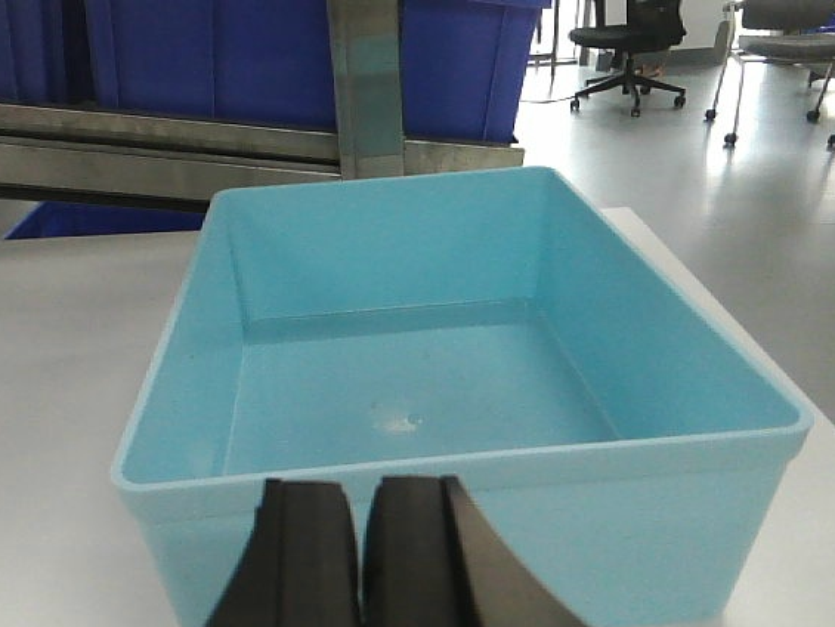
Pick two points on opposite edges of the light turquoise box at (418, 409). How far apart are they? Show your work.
Actual size ~ 24.5 cm
Opposite edges: (143, 383), (802, 447)
Apparent size = sqrt((802 - 143)**2 + (447 - 383)**2) = 662 px
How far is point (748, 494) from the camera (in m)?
0.266
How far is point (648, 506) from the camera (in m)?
0.264
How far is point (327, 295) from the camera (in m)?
0.546
